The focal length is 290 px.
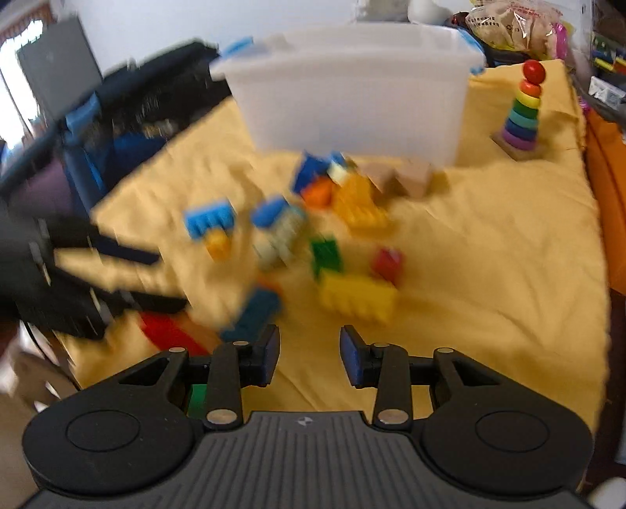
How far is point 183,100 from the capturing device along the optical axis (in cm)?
89.1

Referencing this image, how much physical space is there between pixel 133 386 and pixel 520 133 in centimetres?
40.1

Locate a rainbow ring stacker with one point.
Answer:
(524,113)

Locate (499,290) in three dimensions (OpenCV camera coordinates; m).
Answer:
(0.135, 0.019, 0.178)

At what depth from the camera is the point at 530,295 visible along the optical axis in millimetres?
169

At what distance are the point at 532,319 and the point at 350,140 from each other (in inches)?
9.10

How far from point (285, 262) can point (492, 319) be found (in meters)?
0.160

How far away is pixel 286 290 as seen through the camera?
21.4 centimetres

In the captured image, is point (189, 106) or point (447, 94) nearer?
point (447, 94)

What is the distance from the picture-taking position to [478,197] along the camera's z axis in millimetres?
234

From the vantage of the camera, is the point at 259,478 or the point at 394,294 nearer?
the point at 259,478

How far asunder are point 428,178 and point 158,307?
0.237m

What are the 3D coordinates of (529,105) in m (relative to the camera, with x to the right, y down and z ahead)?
(0.248, -0.181, 0.225)

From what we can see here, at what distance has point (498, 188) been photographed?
23.6 centimetres

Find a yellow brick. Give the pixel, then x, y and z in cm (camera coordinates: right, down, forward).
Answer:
(356, 297), at (2.8, 2.1, 18.0)

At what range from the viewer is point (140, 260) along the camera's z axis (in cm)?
18.8

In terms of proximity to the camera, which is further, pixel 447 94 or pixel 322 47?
pixel 322 47

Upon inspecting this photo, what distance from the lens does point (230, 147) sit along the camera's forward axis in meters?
0.362

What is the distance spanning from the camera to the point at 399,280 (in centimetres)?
20.2
